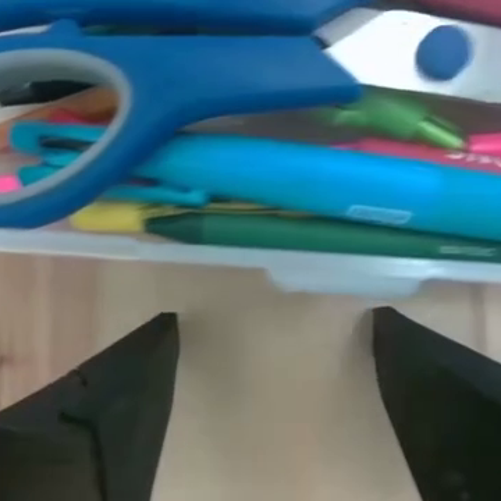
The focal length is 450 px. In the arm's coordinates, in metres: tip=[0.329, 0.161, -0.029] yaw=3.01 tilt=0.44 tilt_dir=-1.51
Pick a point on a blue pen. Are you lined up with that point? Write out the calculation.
Blue pen: at (395, 188)
Spot straight below the gripper: (275, 331)
Error right in the picture: about 0.019 m
Error up in the picture: about 0.026 m
Picture right, in the arm's axes = (cos(yaw), sin(yaw)) = (cos(3.01), sin(3.01)) = (-0.991, 0.131)
Picture up, in the arm's axes = (-sin(yaw), cos(yaw)) = (-0.131, -0.991)
Move = error right * picture right + error up * picture up = 0.019 * (-0.991, 0.131) + 0.026 * (-0.131, -0.991) = (-0.022, -0.023) m
New position = tip + move = (0.329, 0.161) + (-0.022, -0.023) = (0.307, 0.138) m
Distance to move = sqrt((-0.022)^2 + (-0.023)^2) = 0.032 m
Lined up (within 0.02 m)? 0.032 >= 0.02, so no
